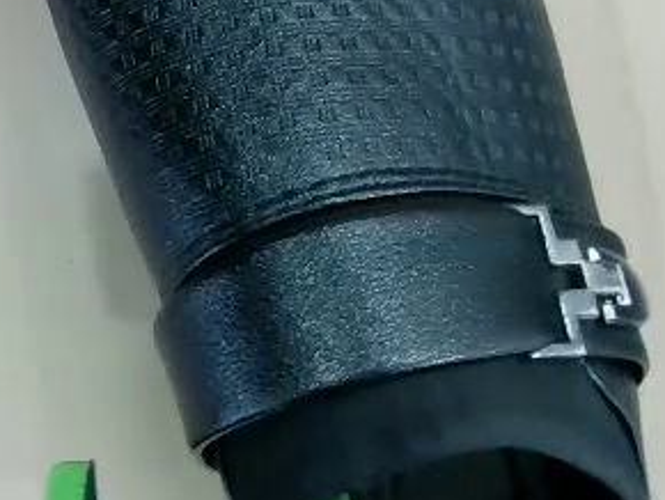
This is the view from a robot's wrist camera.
1. Now determine: point x=425, y=134 or point x=604, y=30, which is farther from the camera?
I'd go with point x=604, y=30.
2. So how far is point x=604, y=30 from point x=425, y=28?
About 7.7 cm.
3. Is point x=182, y=49 or is point x=150, y=361 the farther one from the camera?
That would be point x=150, y=361.
4. From the camera's point of view, is point x=434, y=152 more than 7 cm away? Answer yes or no.
yes
5. Point x=196, y=26 is how far from the camera?
Estimated at 12.5 cm.
6. Point x=425, y=28 — depth?
Around 12.7 cm.
7. I need the actual distance from point x=150, y=361 to point x=196, y=26, not the on-screen one.
10.5 cm or so.
8. What's the 3D distance point x=434, y=152 to point x=182, y=49?
It's about 4.2 cm.
